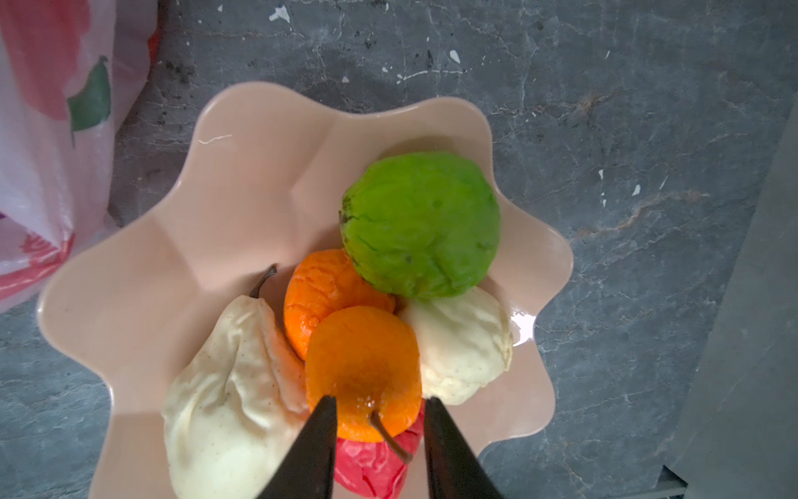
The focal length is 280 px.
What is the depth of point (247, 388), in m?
0.123
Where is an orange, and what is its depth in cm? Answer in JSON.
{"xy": [361, 362], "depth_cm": 10.8}
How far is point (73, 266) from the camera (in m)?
0.100
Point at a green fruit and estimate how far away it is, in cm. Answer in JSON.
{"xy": [419, 210], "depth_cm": 10.6}
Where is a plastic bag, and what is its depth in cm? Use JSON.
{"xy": [76, 54], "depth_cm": 9.5}
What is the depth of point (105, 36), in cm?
10.3
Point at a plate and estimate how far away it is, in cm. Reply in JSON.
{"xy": [134, 300], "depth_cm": 12.1}
